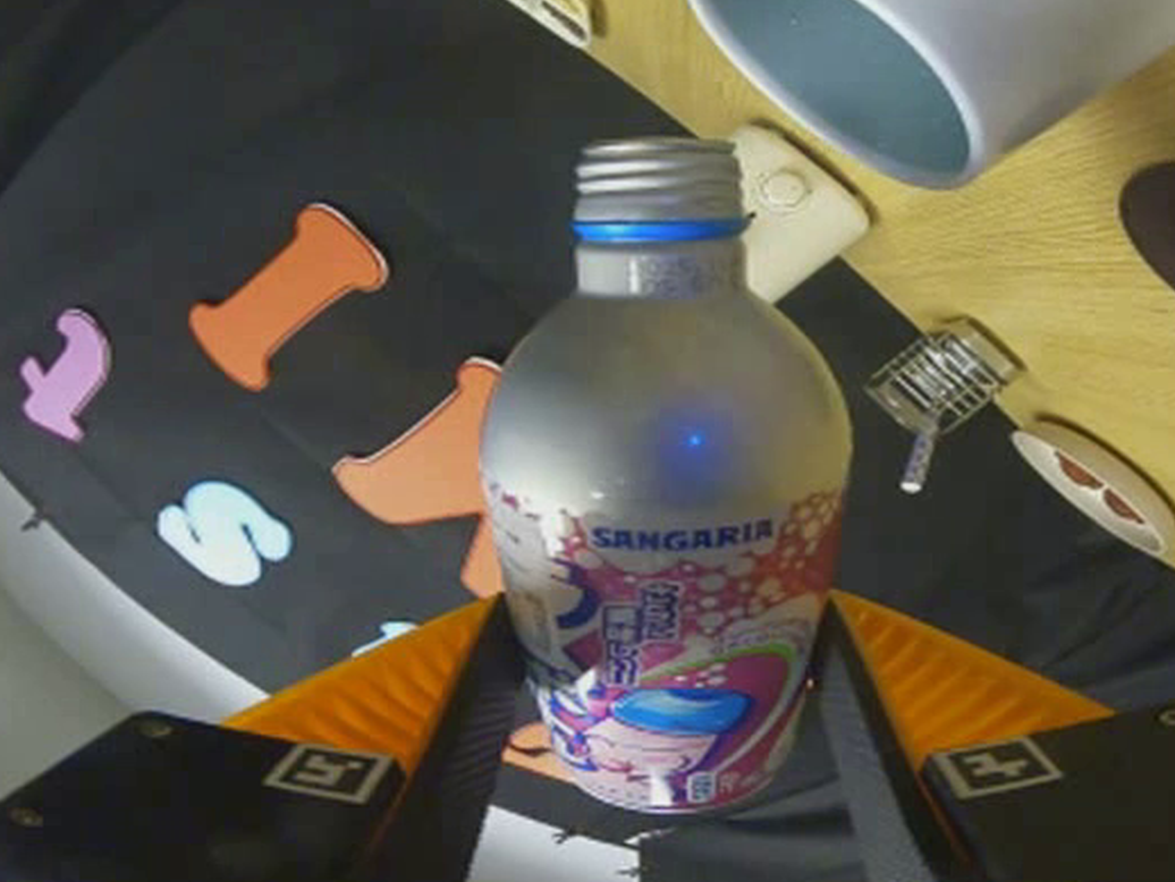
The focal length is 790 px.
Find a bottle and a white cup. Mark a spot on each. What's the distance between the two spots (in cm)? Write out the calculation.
Bottle: pixel (670, 438), depth ~ 10.3 cm
White cup: pixel (931, 3), depth ~ 8.9 cm
Difference in the image plane ~ 8.6 cm
Depth difference = 10.3 - 8.9 = 1.4 cm
Total distance = sqrt(difference in the image plane**2 + depth difference**2) = sqrt(8.6**2 + 1.4**2) = 8.7 cm
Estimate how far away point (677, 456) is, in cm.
10.3
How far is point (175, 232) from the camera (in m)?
0.835
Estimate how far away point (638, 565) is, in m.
0.107
